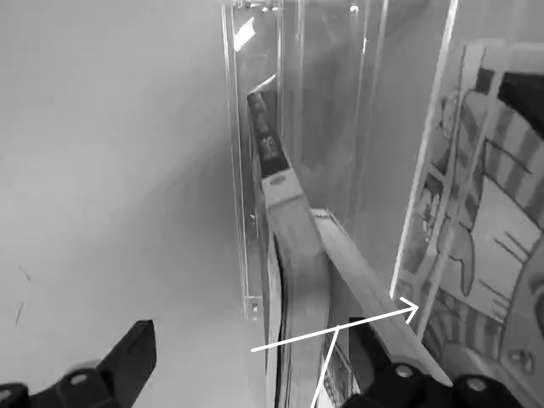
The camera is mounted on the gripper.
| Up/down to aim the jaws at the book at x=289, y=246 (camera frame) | up |
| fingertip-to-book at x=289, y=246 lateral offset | right by 1.4 cm |
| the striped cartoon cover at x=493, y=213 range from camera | 10.6 cm |
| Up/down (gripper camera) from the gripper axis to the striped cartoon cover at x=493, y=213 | up |
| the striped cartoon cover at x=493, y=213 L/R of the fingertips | right |
